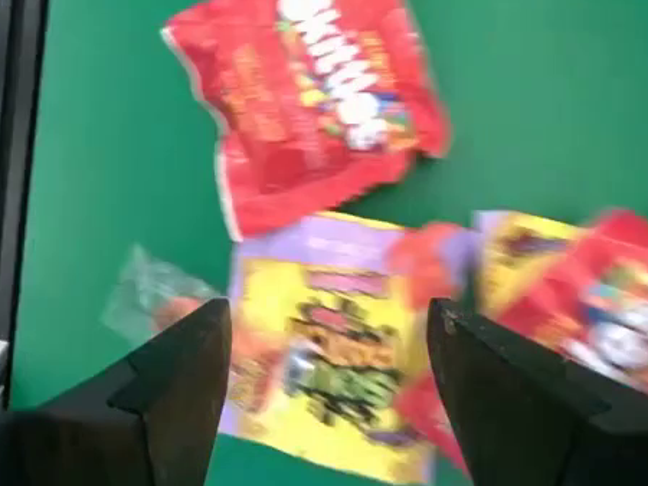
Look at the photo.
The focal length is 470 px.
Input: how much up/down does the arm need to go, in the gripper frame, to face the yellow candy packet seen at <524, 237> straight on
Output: up by 9 millimeters
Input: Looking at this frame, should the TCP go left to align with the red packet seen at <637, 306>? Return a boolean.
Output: false
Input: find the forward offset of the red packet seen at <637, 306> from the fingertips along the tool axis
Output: roughly 8 millimeters
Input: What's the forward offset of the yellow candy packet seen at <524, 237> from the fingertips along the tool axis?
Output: roughly 33 millimeters
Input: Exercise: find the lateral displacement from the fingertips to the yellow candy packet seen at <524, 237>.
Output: right by 59 millimeters
